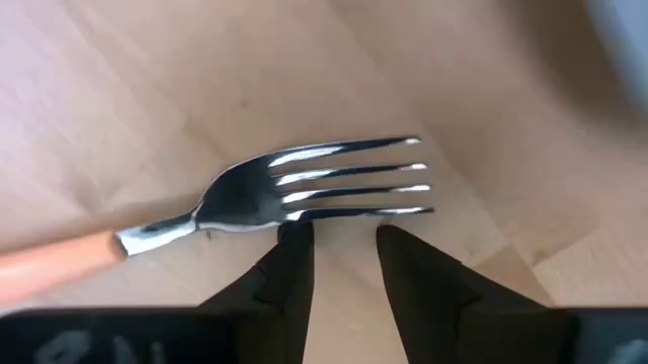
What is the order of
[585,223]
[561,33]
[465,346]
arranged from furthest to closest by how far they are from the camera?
[585,223] → [561,33] → [465,346]

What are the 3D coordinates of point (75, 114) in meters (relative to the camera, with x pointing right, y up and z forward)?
(-0.067, 0.018, 0.088)

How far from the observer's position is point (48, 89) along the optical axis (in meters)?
0.085

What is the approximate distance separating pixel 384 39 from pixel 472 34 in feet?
0.072

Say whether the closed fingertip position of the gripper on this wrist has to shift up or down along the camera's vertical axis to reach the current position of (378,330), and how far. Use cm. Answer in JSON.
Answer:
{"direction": "down", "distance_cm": 3.6}

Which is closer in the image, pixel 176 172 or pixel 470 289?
pixel 470 289

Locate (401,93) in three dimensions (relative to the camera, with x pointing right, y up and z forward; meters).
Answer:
(0.021, 0.024, 0.087)

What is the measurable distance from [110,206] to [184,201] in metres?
0.022

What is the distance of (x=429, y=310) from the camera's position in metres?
0.075

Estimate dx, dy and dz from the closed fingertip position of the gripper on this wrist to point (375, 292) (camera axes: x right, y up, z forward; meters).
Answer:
(0.008, -0.020, 0.005)

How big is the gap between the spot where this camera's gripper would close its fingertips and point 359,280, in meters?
0.015

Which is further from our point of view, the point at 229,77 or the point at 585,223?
the point at 585,223

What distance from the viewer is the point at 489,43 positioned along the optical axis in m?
0.082

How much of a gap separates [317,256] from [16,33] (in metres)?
0.099

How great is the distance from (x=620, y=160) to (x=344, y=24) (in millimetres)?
89

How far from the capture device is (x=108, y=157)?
93 mm

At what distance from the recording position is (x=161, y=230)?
0.103m

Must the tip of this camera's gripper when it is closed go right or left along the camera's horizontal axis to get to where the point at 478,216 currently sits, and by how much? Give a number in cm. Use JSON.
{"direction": "right", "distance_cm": 3.9}

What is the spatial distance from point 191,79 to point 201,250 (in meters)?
0.053

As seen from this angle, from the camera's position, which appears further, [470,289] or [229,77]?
[229,77]

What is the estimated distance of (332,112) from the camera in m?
0.089

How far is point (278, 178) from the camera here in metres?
0.098

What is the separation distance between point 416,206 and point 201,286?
3.01 inches

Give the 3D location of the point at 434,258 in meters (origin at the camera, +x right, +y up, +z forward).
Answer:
(0.026, -0.018, 0.077)

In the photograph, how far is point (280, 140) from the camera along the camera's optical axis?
9.2 cm

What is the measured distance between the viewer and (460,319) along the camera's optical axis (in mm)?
62

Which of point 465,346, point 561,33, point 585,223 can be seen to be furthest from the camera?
point 585,223
